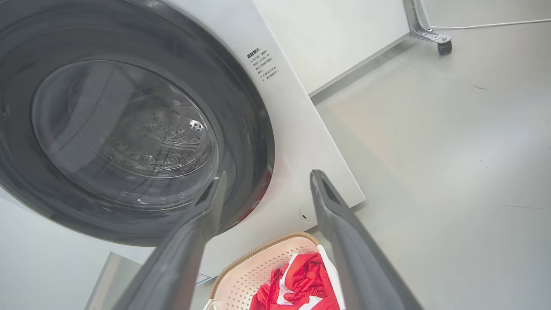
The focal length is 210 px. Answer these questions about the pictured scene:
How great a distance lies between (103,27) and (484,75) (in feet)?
3.013

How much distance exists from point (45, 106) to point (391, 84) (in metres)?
1.030

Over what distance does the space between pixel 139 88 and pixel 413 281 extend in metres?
0.599

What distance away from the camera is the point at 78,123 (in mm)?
351

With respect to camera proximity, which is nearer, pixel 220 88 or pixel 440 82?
pixel 220 88

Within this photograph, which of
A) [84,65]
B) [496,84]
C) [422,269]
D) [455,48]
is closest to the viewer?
[84,65]

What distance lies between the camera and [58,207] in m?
0.394

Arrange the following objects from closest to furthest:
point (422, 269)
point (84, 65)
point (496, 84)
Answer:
point (84, 65) → point (422, 269) → point (496, 84)

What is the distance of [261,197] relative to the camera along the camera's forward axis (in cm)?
43.4

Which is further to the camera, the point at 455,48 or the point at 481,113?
the point at 455,48

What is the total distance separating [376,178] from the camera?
615 mm

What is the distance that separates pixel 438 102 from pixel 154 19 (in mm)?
773

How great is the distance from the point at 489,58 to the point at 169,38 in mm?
915

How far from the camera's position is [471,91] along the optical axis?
601 millimetres

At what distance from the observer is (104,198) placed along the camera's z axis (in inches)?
17.24

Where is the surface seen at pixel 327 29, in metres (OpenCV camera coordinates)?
(0.205, -0.569, 0.837)

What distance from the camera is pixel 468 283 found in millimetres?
349

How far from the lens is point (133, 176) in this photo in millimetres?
446

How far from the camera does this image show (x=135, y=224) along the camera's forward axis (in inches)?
18.08

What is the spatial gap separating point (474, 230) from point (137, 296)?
0.543 meters

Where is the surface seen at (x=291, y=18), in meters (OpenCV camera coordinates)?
(0.057, -0.581, 0.792)

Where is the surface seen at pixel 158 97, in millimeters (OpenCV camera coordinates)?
(-196, -124, 347)

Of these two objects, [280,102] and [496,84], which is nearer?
[280,102]
